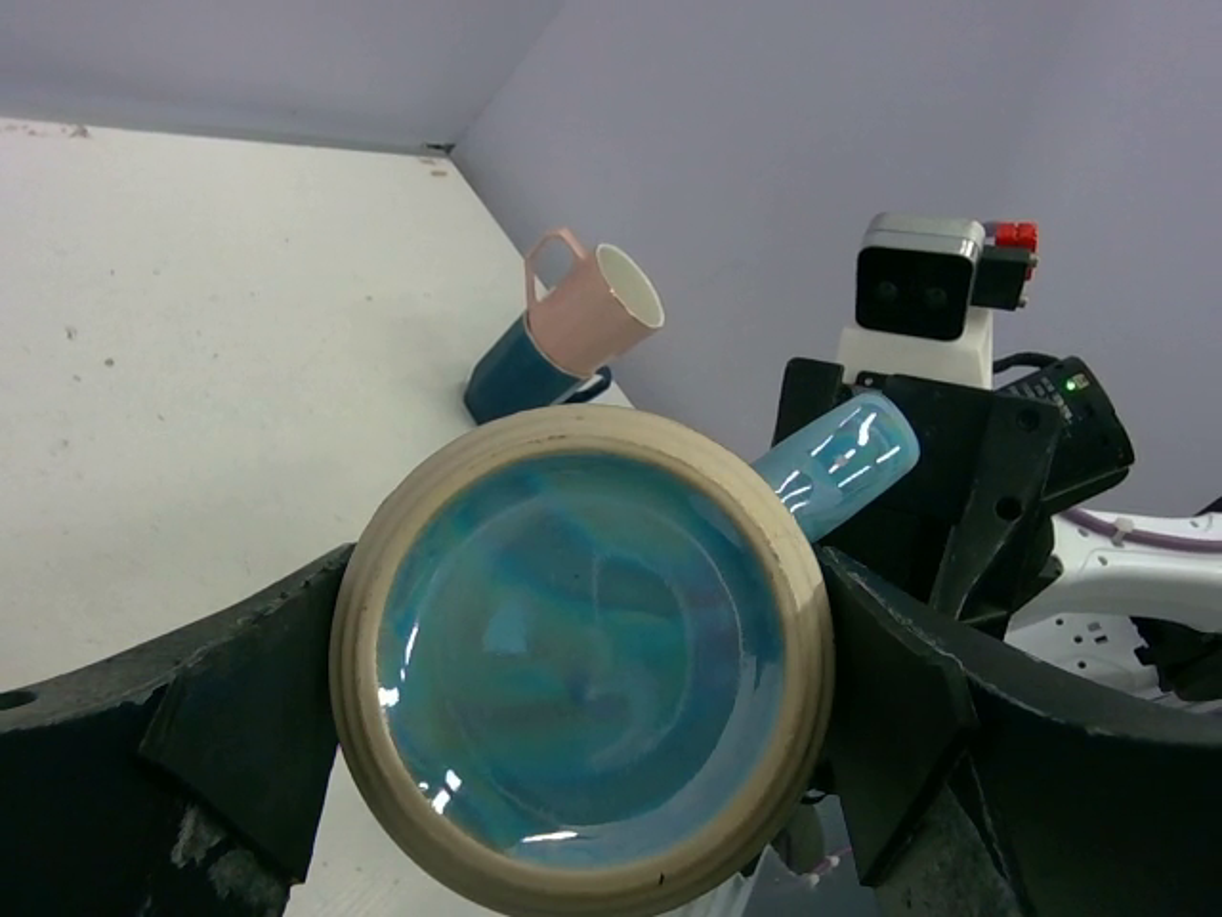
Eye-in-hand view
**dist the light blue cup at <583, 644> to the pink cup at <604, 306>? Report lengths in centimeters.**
49.9 cm

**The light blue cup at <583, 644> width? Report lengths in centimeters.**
6.4 cm

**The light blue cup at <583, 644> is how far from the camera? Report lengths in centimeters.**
12.3 cm

